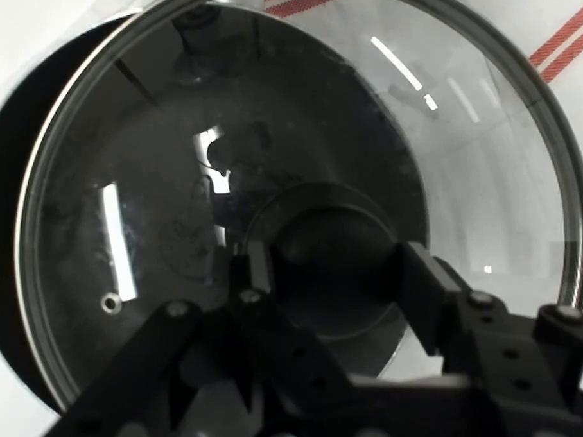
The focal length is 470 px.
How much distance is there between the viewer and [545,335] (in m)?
0.12

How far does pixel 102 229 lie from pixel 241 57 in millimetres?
102

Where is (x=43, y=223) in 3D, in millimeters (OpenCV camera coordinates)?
(-110, 2, 199)

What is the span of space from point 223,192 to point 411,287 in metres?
0.10

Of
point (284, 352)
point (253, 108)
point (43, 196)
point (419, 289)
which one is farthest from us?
point (253, 108)

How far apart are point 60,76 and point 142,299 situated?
0.14 meters

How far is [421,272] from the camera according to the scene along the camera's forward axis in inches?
6.00

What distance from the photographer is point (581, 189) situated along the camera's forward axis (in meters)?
0.22

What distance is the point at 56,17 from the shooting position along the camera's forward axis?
334 mm

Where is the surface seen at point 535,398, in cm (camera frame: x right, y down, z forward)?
(4.4, 3.3, 9.1)

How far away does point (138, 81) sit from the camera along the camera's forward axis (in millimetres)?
209

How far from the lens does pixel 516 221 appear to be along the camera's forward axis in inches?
14.58

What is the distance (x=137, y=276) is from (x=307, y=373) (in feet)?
0.46

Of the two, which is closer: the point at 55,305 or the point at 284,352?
the point at 284,352

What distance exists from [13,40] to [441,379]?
0.37 meters

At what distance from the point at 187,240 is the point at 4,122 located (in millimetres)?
131

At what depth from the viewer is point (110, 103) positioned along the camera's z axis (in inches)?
8.11

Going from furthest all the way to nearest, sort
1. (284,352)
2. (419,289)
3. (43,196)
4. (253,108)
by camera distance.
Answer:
(253,108) > (43,196) > (419,289) > (284,352)

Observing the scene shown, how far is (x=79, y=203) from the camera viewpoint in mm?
205

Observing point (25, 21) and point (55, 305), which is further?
point (25, 21)

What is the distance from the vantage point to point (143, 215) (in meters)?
0.21

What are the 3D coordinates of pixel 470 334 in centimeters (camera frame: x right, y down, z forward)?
(4.0, 2.6, 11.1)

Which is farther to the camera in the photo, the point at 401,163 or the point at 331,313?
the point at 401,163
